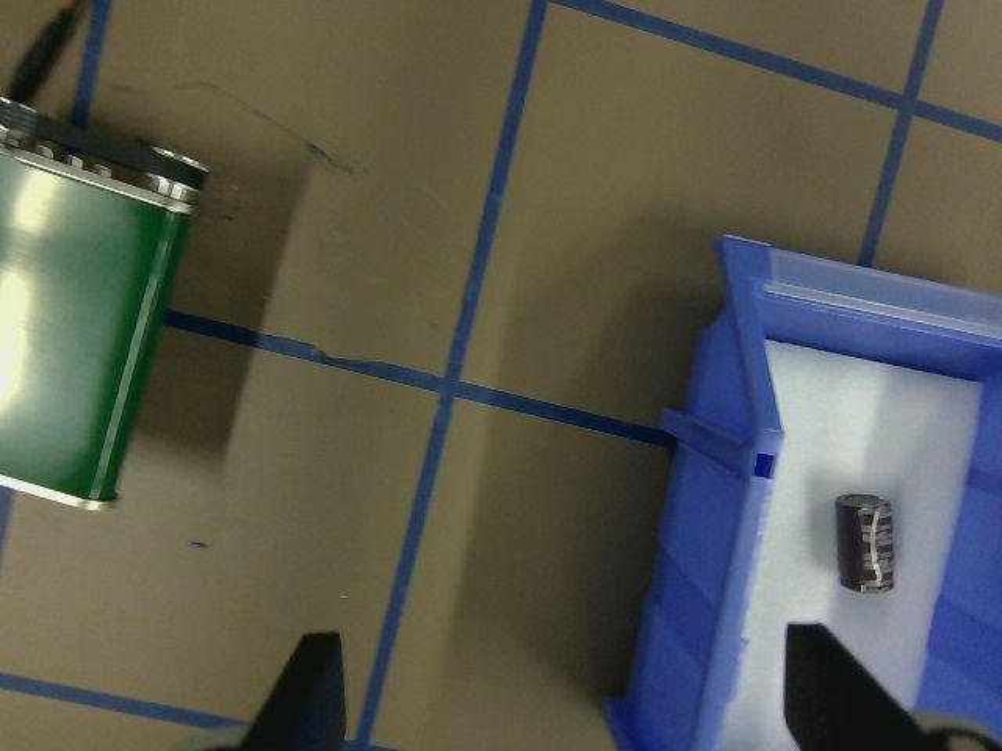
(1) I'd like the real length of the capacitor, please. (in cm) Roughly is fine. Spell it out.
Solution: six centimetres
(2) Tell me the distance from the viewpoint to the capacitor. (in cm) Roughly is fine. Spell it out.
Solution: forty-three centimetres
